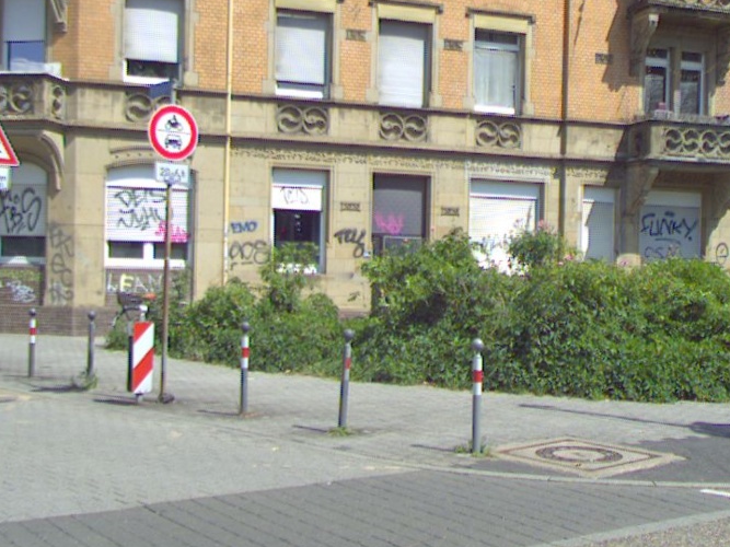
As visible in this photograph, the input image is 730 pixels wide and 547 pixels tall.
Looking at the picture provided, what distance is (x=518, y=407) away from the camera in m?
11.7

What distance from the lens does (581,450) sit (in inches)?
364

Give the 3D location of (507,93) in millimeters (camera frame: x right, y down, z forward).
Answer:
(3301, -3991, 24978)

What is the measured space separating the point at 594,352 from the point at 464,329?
7.61 feet

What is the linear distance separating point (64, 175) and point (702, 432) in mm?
14983

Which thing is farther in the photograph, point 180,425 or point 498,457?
point 180,425

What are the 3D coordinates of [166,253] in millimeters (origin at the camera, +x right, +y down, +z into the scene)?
(-4070, -408, 22546)

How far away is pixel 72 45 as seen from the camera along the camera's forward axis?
2169 cm

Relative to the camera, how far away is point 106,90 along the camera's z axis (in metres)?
21.8

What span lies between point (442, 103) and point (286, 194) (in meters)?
4.07

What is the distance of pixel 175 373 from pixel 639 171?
13.8 metres

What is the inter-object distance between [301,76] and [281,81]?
45 cm

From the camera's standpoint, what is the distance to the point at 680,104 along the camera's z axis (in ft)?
85.3

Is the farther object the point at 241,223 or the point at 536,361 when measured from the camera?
the point at 241,223

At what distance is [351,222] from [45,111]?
668 cm

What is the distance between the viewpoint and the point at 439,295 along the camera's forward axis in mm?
14816

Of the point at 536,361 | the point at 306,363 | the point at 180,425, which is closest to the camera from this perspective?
the point at 180,425

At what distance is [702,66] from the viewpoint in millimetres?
26374

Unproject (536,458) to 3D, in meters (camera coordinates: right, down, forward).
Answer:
(1.40, 1.45, 8.82)

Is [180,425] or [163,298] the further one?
[163,298]

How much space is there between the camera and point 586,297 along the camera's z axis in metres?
13.6

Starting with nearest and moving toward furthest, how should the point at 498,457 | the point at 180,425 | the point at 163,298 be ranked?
the point at 498,457, the point at 180,425, the point at 163,298

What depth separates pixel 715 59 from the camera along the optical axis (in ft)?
86.3
